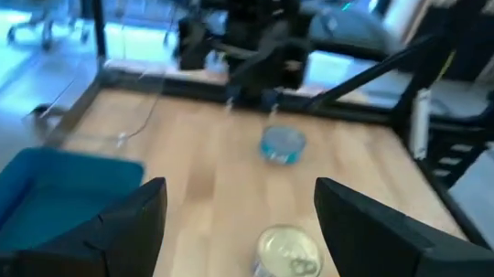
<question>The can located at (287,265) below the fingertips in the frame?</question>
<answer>Yes.</answer>
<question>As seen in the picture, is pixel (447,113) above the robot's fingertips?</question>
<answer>Yes.</answer>
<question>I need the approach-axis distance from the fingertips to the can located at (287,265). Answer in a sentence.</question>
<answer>The approach depth from the fingertips to the can located at (287,265) is about 0.202 meters.</answer>
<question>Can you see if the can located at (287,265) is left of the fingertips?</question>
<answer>No.</answer>
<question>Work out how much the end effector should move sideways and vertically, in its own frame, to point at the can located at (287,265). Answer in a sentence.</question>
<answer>Move the gripper 0.088 meters to the right and 0.224 meters down.</answer>
